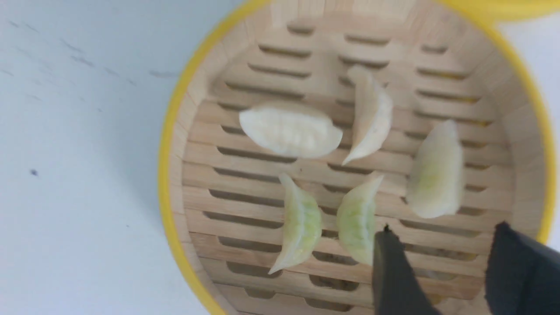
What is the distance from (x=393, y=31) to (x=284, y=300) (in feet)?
0.592

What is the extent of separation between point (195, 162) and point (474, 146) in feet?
0.571

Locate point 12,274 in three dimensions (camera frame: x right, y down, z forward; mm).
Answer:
(-190, 76, 274)

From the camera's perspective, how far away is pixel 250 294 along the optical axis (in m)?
0.244

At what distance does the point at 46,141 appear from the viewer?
0.283m

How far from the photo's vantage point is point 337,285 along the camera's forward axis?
24.5 centimetres

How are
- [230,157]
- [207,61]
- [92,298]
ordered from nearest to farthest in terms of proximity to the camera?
[207,61] < [230,157] < [92,298]

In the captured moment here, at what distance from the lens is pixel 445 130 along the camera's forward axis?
23.9 centimetres

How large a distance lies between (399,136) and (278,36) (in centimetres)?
9.9

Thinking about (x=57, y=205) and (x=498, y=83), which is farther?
(x=57, y=205)

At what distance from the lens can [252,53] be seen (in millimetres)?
250

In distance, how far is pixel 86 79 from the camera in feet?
0.938

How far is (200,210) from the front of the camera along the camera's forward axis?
0.808 ft

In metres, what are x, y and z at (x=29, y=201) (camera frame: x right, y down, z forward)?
(-0.181, 0.026, 0.279)

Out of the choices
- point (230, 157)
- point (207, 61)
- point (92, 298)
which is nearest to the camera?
point (207, 61)

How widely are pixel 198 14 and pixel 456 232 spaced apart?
230 millimetres

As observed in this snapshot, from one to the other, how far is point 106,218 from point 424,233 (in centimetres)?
21.3

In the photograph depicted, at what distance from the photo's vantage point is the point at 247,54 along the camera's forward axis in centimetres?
25.0

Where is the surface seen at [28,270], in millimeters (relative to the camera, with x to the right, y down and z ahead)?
(-180, 73, 275)

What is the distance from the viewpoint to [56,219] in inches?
10.95

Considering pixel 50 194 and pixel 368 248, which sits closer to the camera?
pixel 368 248

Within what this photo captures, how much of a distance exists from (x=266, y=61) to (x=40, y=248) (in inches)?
7.96

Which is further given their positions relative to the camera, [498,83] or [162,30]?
[162,30]
